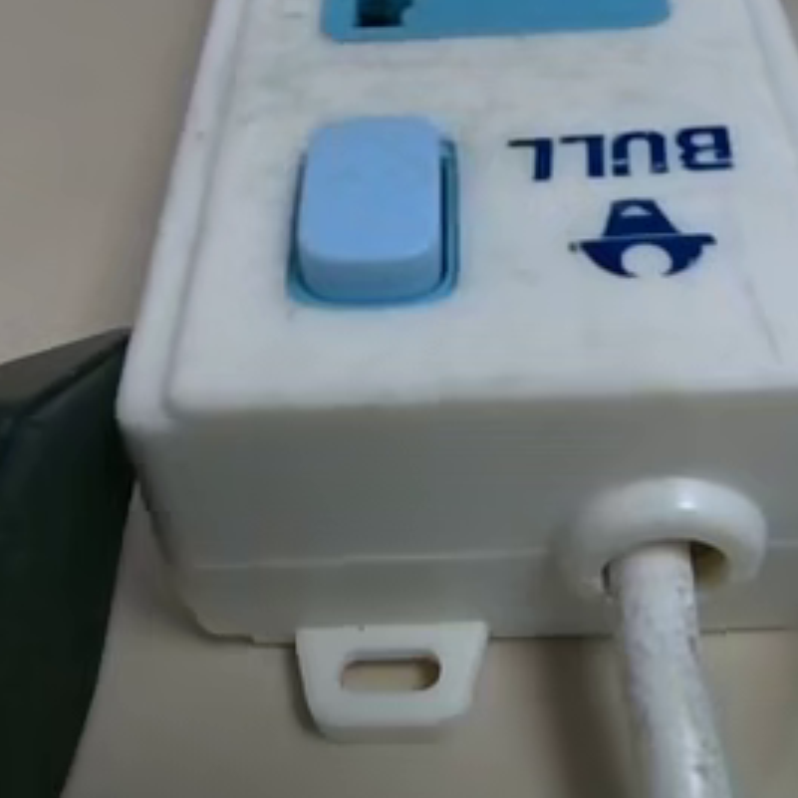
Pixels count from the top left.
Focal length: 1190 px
Q: If every pixel's x were replaced by width minus x, which side would the power strip land on, right or left?
A: left
Q: Compared with the power strip, is the blue switch the object that calls for a wider grip from the robot hand?
A: no
Q: Leave the rightmost of the two items and take the other. Which one gets taken, the blue switch or the power strip?
A: the blue switch
Q: If a gripper carried one of them right in front of its camera, which would leave more of the scene visible, the power strip or the blue switch?
A: the blue switch
